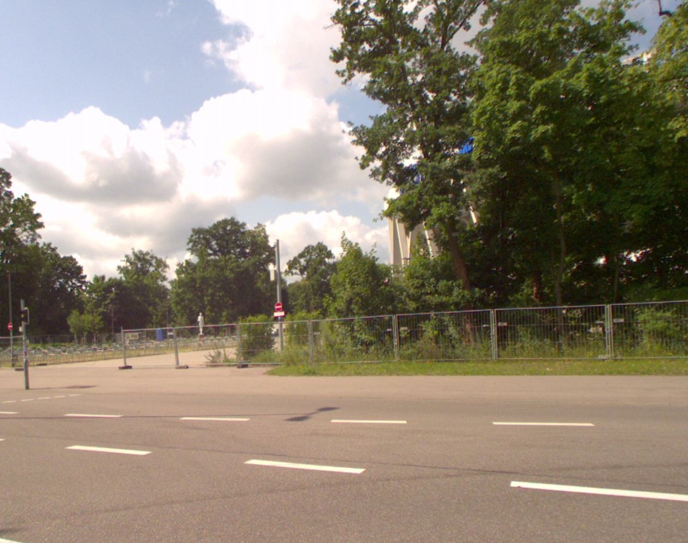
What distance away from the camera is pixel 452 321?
2804 cm

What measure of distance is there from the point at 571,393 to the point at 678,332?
953 centimetres

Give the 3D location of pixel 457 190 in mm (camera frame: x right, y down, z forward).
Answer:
(3939, -2900, 24139)

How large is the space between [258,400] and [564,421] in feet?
22.5

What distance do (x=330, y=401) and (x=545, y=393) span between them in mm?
5045

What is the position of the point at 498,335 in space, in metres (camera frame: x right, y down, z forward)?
(6.08, 2.73, 26.44)

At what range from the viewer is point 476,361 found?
67.7 ft

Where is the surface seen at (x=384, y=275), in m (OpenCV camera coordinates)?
(1.57, 0.25, 27.84)

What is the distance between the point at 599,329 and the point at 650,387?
12250mm

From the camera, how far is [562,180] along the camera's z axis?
26.2 meters

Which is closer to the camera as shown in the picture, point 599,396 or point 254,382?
point 599,396

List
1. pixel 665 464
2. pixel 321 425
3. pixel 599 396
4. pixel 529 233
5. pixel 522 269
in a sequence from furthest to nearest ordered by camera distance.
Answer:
pixel 522 269, pixel 529 233, pixel 599 396, pixel 321 425, pixel 665 464

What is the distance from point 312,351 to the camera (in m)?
24.9

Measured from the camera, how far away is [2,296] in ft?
190

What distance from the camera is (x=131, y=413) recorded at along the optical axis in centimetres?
1192

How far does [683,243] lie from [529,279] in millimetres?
6256

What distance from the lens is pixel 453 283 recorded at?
2542 cm

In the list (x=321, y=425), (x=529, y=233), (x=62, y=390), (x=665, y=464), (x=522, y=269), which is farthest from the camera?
(x=522, y=269)

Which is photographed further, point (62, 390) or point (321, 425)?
point (62, 390)

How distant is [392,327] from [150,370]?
11515 mm

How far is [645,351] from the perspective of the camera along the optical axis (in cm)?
2215

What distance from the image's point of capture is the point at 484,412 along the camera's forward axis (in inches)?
479

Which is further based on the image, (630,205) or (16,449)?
(630,205)
